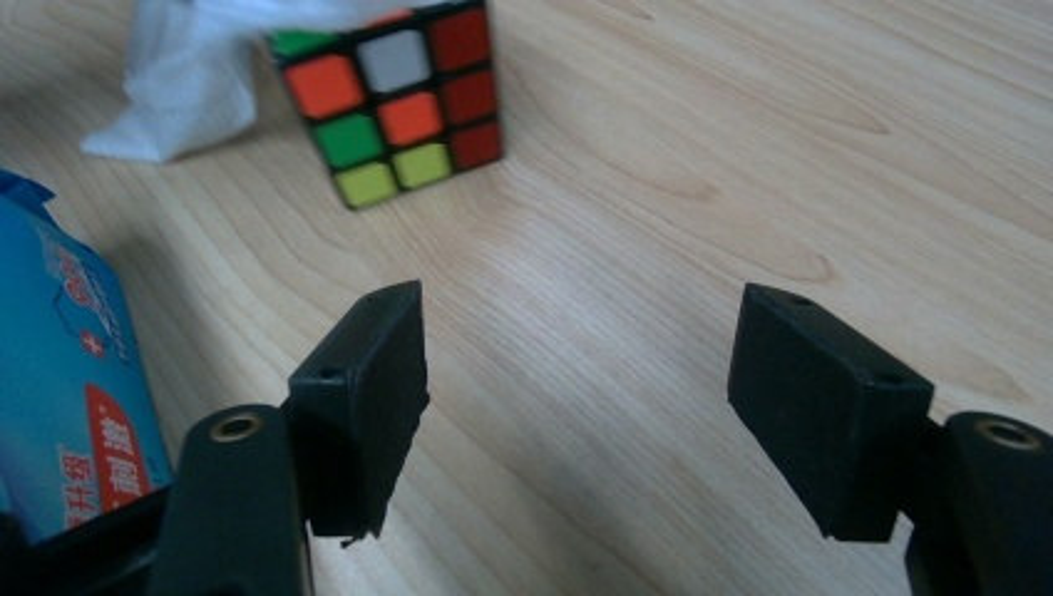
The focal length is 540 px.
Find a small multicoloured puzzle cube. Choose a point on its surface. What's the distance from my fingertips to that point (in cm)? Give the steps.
Where the fingertips would meet: pixel (568, 329), depth: about 11.2 cm
Small multicoloured puzzle cube: pixel (388, 80), depth: about 15.1 cm
Ahead = object depth - fingertip depth = 15.1 - 11.2 = 3.9 cm
Right of the fingertips: about -4.7 cm
Down from the fingertips: about -6.7 cm
Total distance = sqrt(ahead^2 + right^2 + down^2) = sqrt(3.9^2 + (-4.7)^2 + (-6.7)^2) = 9.1 cm
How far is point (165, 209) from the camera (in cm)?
18.1
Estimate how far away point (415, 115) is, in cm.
16.1
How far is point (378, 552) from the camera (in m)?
0.123
